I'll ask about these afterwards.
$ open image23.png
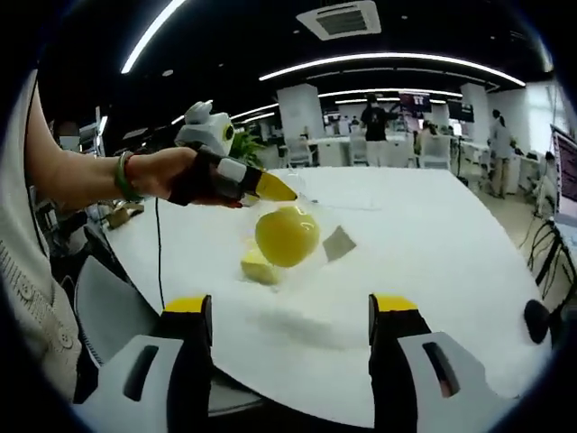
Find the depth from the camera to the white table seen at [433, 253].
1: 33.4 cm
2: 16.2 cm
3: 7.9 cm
1
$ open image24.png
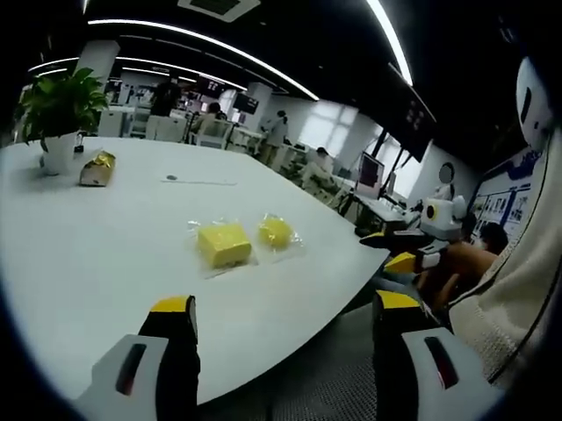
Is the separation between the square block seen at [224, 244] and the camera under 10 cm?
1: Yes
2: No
2
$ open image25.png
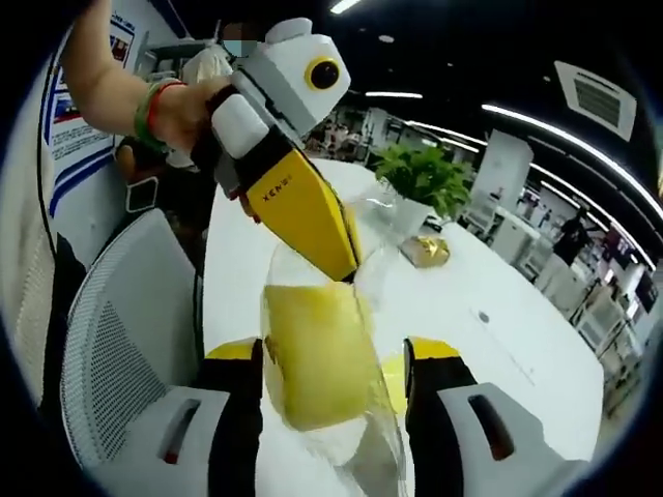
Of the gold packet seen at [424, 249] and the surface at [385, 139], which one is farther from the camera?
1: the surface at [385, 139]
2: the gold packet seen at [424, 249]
1
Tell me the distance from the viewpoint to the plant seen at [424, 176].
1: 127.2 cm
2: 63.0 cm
2
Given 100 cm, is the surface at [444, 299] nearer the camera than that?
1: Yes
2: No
1
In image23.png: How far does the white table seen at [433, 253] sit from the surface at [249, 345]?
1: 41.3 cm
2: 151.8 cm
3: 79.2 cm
1
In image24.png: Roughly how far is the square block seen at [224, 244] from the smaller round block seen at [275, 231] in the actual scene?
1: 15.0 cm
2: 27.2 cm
1
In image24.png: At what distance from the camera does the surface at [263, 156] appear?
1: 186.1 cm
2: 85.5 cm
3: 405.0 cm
3
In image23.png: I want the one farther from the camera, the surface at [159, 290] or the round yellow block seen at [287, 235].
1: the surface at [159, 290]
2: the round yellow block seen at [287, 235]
1
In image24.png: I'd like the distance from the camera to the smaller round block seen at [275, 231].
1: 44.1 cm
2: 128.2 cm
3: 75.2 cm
1
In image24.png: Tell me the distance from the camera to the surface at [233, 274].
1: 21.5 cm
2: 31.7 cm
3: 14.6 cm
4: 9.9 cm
2
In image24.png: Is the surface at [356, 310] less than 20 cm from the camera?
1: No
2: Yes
1
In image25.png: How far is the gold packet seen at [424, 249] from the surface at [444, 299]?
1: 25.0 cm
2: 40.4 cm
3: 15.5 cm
3
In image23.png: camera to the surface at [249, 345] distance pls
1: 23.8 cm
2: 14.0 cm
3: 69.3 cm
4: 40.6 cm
1
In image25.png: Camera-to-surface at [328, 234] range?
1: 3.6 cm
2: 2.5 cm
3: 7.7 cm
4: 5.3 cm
3
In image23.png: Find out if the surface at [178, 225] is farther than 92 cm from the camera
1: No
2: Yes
1
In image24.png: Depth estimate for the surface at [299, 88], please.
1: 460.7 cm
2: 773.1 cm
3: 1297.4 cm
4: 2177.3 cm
1
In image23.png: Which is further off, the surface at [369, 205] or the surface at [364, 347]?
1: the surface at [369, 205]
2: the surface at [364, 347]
1
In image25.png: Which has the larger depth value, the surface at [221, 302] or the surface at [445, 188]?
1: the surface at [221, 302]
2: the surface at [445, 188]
2
